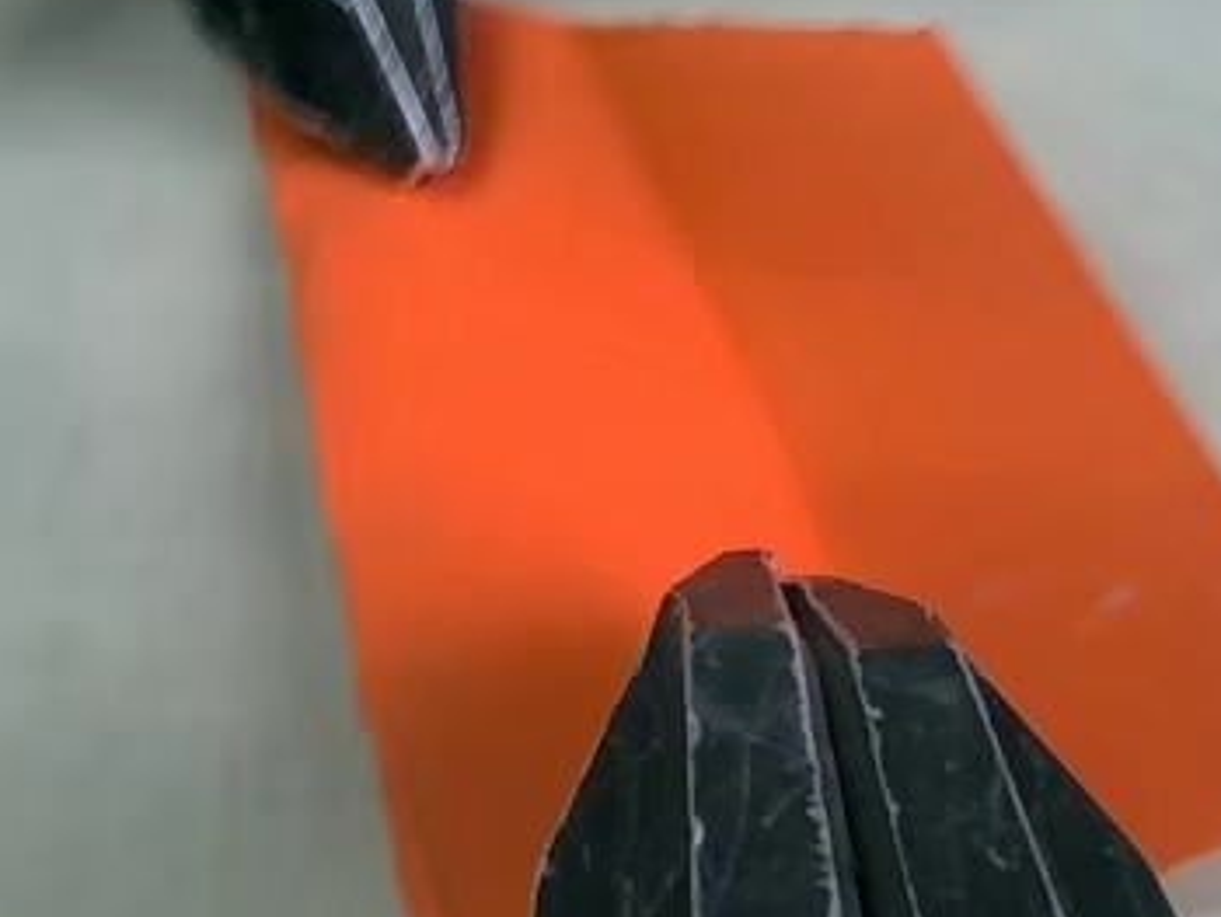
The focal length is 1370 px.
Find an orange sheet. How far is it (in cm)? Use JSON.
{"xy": [744, 287], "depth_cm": 13.6}
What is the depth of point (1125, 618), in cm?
11.6
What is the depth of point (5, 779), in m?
0.110
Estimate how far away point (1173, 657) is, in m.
0.114
